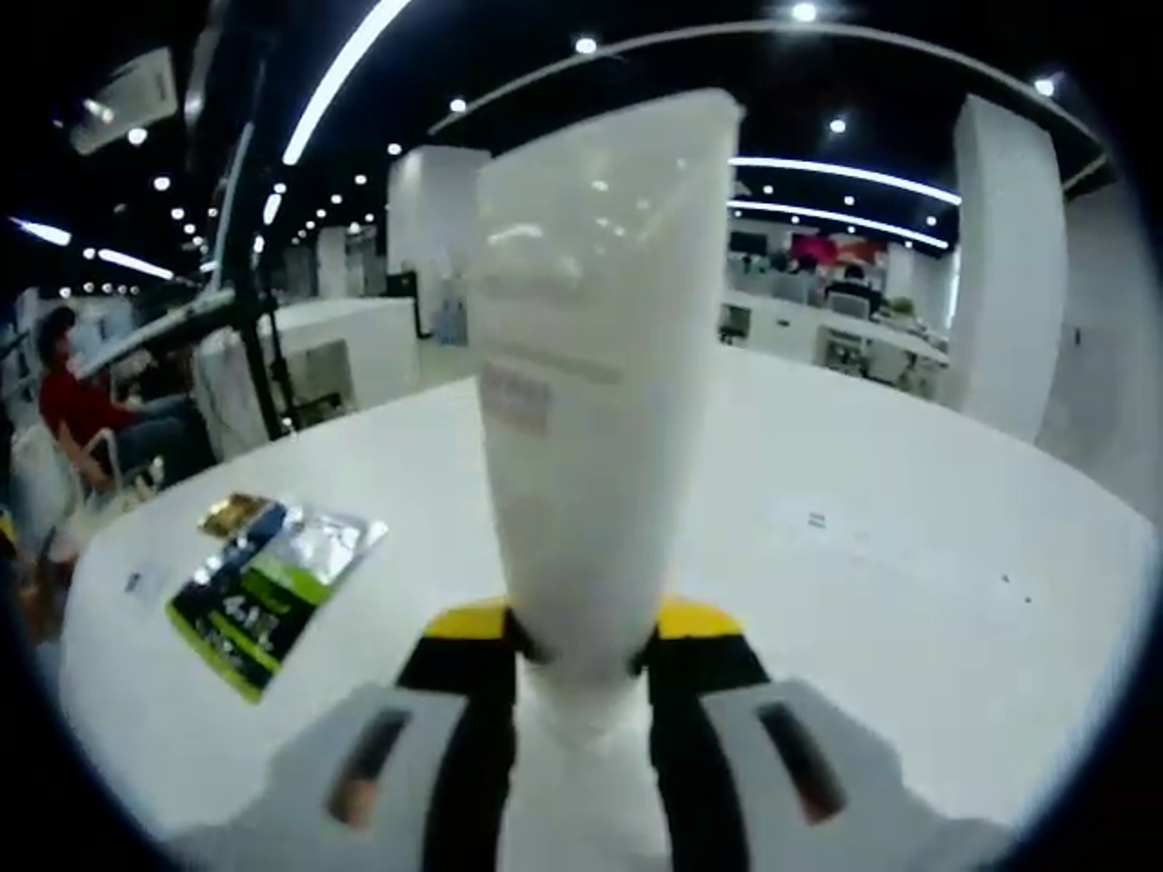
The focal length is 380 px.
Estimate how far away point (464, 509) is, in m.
0.262
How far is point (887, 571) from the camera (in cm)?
18.9
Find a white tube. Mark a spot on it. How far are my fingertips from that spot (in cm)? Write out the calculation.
Where the fingertips would meet: pixel (615, 589), depth ≈ 12.8 cm
White tube: pixel (595, 277), depth ≈ 4.5 cm
Ahead = object depth - fingertip depth = 4.5 - 12.8 = -8.3 cm
Right of the fingertips ≈ -1.0 cm
Down from the fingertips ≈ -7.5 cm
Distance = sqrt(ahead^2 + right^2 + down^2) = sqrt((-8.3)^2 + (-1.0)^2 + (-7.5)^2) = 11.2 cm
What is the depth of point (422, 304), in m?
3.859
